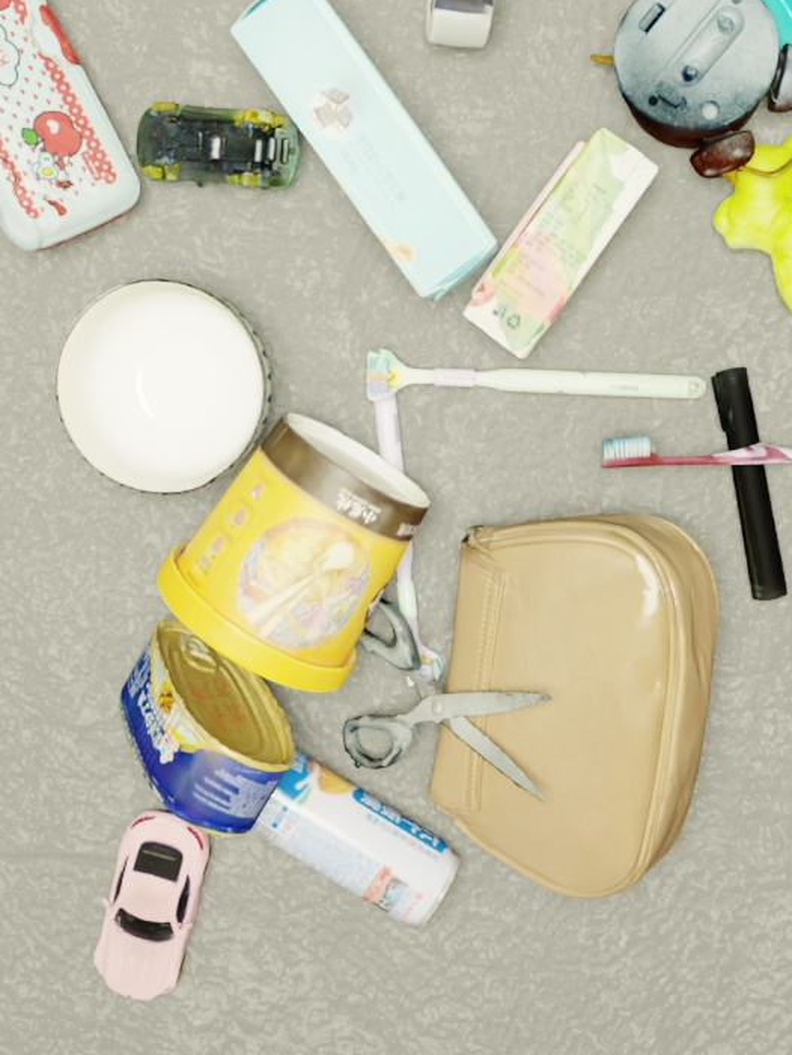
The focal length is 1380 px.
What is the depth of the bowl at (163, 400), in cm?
76.9
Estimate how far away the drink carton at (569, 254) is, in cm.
74.5
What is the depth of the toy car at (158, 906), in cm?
83.3
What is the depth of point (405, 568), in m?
0.78
